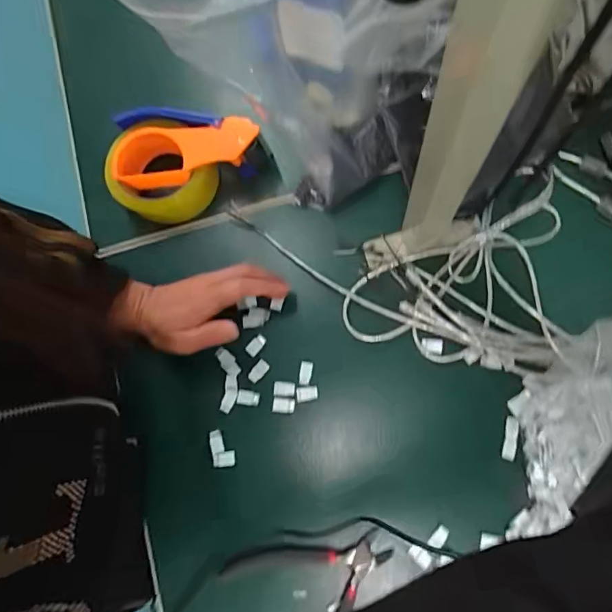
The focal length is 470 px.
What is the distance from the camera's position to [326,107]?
489 mm

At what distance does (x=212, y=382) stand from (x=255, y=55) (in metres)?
0.312

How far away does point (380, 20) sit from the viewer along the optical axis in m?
0.312

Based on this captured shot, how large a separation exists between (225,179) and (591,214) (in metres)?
0.418

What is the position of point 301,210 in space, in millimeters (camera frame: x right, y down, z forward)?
(-4, -106, 510)

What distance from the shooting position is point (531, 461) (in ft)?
1.405

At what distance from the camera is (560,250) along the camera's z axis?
49.9cm

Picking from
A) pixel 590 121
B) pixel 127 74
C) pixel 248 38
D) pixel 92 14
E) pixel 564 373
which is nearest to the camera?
pixel 248 38

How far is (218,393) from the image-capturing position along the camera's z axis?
486 mm

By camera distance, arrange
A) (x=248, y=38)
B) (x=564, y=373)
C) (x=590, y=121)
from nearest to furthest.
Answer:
(x=248, y=38) → (x=564, y=373) → (x=590, y=121)

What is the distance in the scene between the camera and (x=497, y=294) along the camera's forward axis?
45.3 cm

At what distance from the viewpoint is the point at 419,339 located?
1.514 ft

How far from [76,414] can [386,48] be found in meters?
0.335

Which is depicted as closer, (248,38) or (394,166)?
(248,38)

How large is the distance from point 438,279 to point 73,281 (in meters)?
0.335

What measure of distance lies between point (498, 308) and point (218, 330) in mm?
273

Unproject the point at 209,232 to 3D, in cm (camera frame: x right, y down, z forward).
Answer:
(-10.3, -8.1, 52.0)

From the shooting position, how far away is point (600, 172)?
0.456 metres

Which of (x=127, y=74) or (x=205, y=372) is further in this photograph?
(x=127, y=74)

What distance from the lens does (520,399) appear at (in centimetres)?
44.2

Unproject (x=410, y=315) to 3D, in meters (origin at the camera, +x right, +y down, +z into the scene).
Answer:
(0.105, 0.010, 0.458)

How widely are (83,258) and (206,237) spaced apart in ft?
0.434

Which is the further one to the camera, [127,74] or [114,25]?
[127,74]
